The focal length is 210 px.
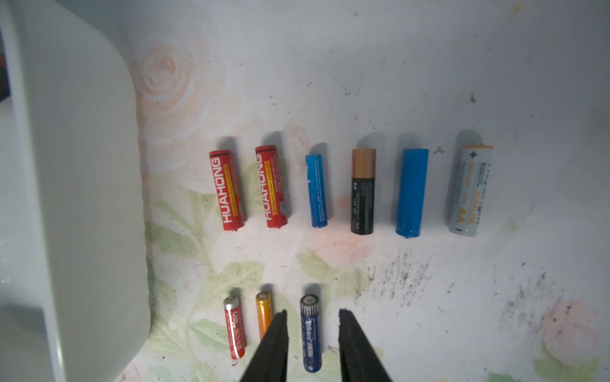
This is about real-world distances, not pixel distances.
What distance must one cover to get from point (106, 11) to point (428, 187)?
230 mm

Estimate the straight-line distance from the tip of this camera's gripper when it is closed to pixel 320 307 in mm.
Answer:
64

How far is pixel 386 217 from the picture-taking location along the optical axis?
0.458 feet

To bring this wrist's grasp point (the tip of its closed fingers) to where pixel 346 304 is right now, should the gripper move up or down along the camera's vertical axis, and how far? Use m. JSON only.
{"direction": "down", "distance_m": 0.021}

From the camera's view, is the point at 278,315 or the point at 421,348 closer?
the point at 278,315

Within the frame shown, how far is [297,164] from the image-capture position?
0.140 meters

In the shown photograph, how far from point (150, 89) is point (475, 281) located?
24.5 cm

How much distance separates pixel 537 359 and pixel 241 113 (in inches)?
9.85

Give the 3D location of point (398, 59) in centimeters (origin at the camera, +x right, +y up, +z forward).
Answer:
(5.5, 7.4, 12.5)

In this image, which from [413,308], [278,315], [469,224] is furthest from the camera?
[413,308]

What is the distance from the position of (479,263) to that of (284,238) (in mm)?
128

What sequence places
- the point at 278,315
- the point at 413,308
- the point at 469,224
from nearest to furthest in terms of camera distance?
the point at 278,315 < the point at 469,224 < the point at 413,308

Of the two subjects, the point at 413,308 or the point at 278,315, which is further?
the point at 413,308

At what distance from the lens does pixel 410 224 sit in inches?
5.03

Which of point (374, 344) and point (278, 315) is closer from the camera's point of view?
point (278, 315)

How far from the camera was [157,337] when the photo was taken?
0.170m

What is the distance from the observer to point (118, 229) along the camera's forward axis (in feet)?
0.430

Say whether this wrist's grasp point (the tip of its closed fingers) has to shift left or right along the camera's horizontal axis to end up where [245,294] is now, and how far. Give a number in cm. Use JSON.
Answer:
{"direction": "left", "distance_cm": 4.5}

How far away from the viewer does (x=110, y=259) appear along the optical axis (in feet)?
0.409

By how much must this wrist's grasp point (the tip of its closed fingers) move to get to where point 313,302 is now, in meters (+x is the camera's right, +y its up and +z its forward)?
(0.004, -0.017, 0.051)

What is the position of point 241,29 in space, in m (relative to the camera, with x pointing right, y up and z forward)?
(-0.039, 0.095, 0.131)

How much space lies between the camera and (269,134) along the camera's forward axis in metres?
0.139

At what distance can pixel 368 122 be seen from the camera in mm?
132

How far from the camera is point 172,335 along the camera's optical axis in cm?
16.9

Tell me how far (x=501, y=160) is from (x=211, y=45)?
0.621ft

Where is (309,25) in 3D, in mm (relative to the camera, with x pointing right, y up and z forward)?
(2, 94, 127)

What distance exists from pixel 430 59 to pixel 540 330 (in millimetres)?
178
